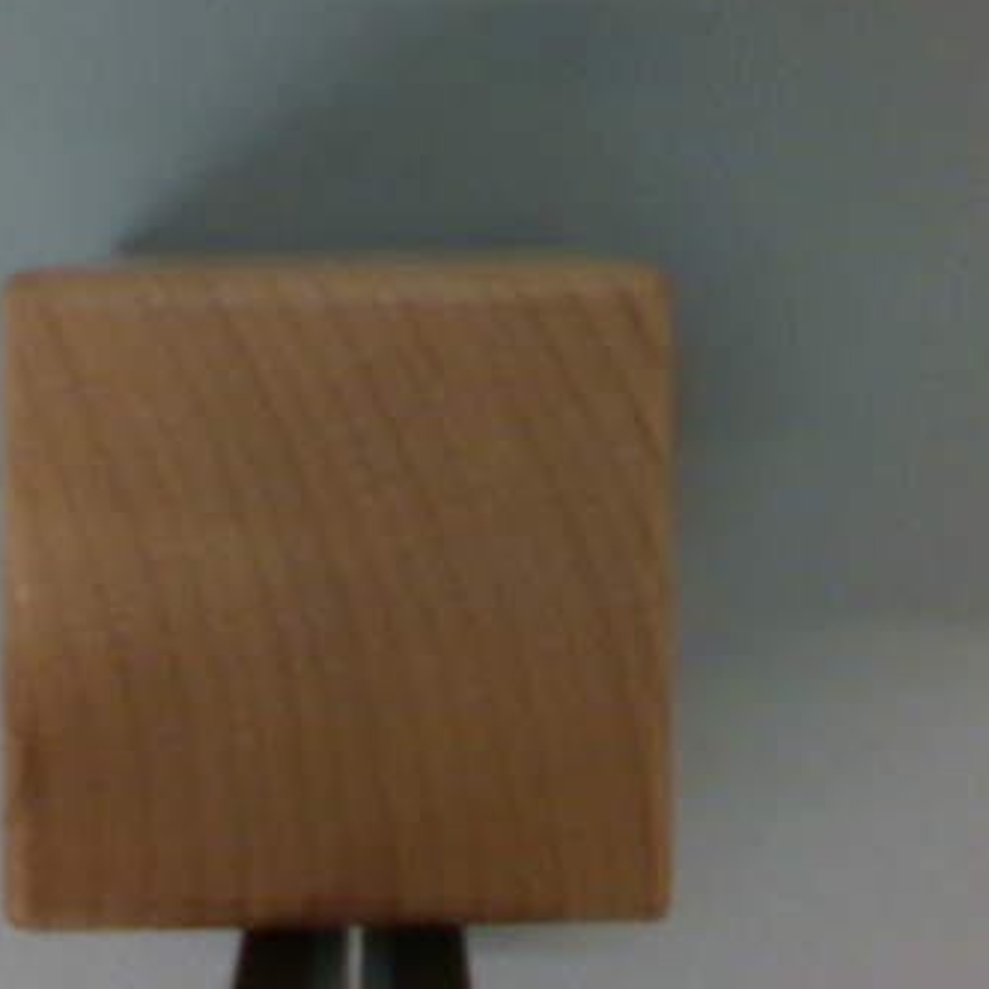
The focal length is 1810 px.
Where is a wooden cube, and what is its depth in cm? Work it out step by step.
Pixel: (338, 528)
Edge pixels: (5, 594), (670, 590)
Apparent size = √((670 - 5)² + (594 - 590)²) = 665 px
Real size ≈ 4.3 cm
Distance from the camera = focal length × real size / apparent size = 1810 × 4.3 / 665 = 11.7 cm
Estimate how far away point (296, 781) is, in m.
0.12
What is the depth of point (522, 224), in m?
0.16
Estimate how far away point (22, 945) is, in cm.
16.2
